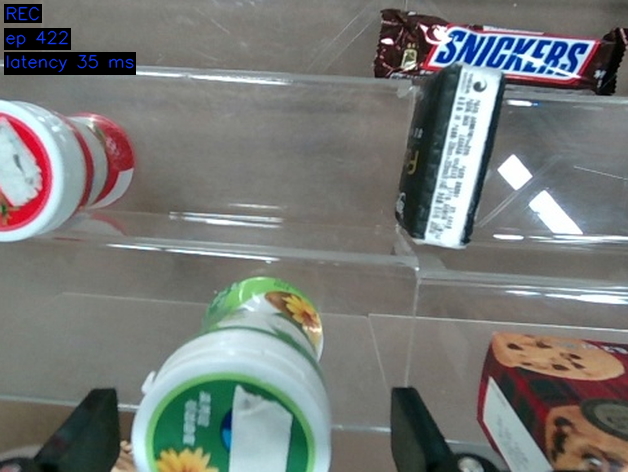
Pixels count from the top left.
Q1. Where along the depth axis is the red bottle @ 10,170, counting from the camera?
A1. 18.0 cm

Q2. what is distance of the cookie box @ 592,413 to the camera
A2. 15.3 cm

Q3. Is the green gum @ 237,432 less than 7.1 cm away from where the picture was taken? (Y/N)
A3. N

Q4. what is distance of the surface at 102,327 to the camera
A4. 22.7 cm

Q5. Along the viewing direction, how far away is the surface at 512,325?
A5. 21.9 cm

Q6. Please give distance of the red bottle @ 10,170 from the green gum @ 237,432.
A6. 13.1 cm

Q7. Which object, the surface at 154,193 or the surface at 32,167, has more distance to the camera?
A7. The surface at 154,193

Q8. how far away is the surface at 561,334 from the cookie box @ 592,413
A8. 6.8 cm

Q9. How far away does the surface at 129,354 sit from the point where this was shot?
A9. 22.3 cm

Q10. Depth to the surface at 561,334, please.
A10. 21.7 cm

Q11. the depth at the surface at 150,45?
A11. 33.4 cm

